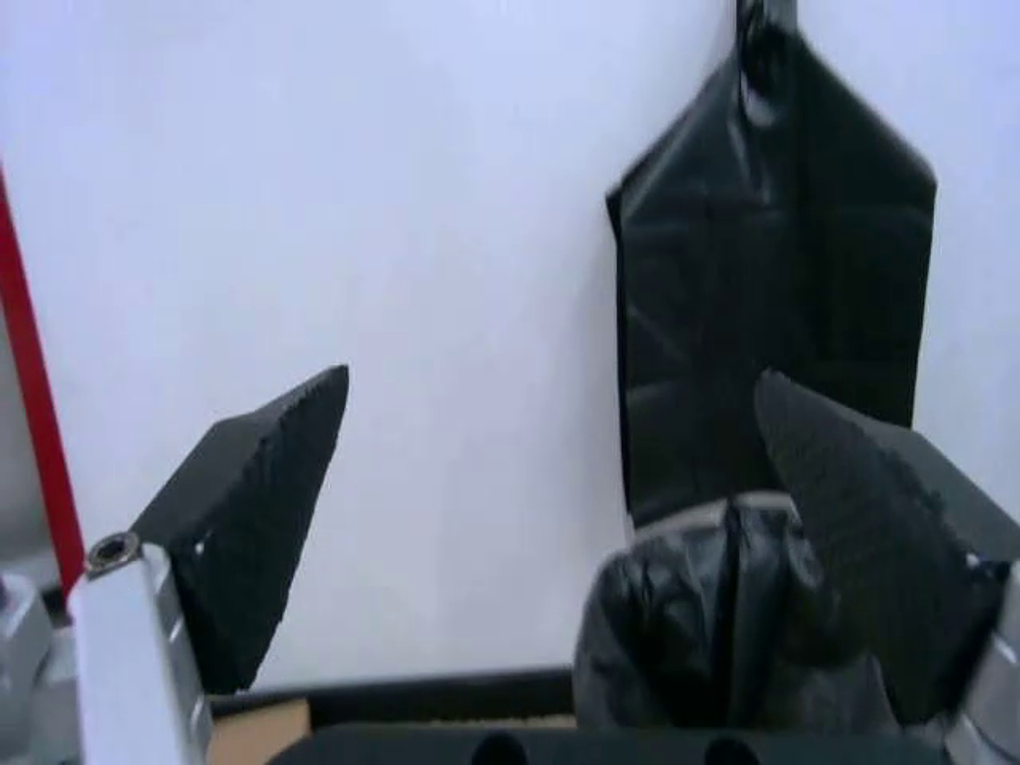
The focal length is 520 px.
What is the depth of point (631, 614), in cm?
37.8
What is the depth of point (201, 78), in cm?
50.9
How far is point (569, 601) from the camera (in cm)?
62.0
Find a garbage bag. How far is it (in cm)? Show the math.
Location: (773, 219)
Endpoints: (617, 267), (928, 249)
Span in the image = √((928 − 617)² + (267 − 249)²) = 312 px
Actual span ≈ 30.0 cm
Depth = focal length × actual span ÷ span in the image = 520 × 30.0 ÷ 312 = 50.0 cm
